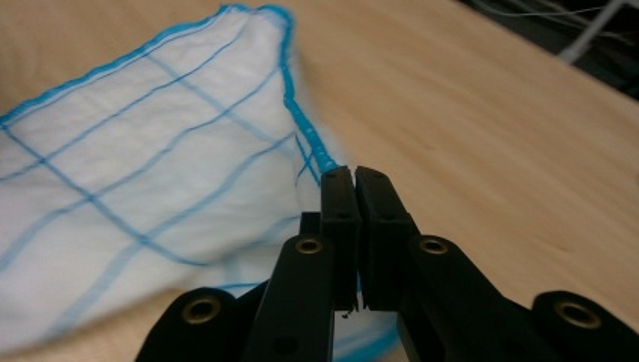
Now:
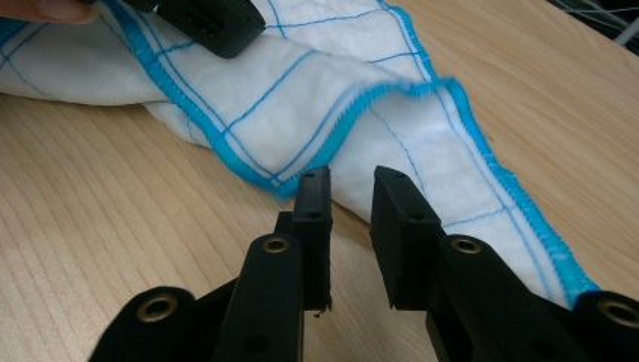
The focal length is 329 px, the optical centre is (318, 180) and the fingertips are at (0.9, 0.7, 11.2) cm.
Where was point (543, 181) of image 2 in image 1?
[478, 184]
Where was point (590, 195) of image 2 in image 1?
[522, 194]
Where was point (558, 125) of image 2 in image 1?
[493, 132]
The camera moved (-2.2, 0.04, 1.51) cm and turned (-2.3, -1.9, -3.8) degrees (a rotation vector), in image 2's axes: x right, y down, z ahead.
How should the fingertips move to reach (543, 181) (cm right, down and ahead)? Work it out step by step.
In image 1: (478, 184)
Lens distortion: small
With the camera's turn undone = (478, 184) rotated by (2.3, 1.9, 3.8) degrees = (491, 182)
Shift in x = 491 − 543 = -52 px
Pixels from centre = 491 − 318 = 173 px
Depth = (focal length × move right − pixels from centre × move ahead) ÷ shift = (329 × (-2.2) − 173 × 1.51) ÷ (-52) = (-723.8 − 261.23) ÷ (-52) = -985.03 ÷ (-52) = 18.9 cm
Right of the camera = (x − centre x) × depth ÷ focal length = (543 − 318) × 18.9 ÷ 329 = 12.9 cm
Down from the camera = (y − centre y) × depth ÷ focal length = (181 − 180) × 18.9 ÷ 329 = 0.1 cm
Offset = (right, down, depth) − fingertips = (12.9, 0.1, 18.9) − (0.9, 0.7, 11.2) = (12.0, -0.6, 7.7) cm
Between the fingers? no
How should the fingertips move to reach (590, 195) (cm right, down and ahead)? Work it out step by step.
In image 1: (522, 194)
Lens distortion: small
With the camera's turn undone = (522, 194) rotated by (2.3, 1.9, 3.8) degrees = (536, 195)
Shift in x = 536 − 590 = -54 px
Pixels from centre = 536 − 318 = 218 px
Depth = (focal length × move right − pixels from centre × move ahead) ÷ shift = (329 × (-2.2) − 218 × 1.51) ÷ (-54) = (-723.8 − 329.18) ÷ (-54) = -1052.98 ÷ (-54) = 19.5 cm
Right of the camera ≈ 16.3 cm
Down from the camera ≈ 0.9 cm
Offset = (right, down, depth) − fingertips = (16.3, 0.9, 19.5) − (0.9, 0.7, 11.2) = (15.4, 0.2, 8.3) cm
Between the fingers? no
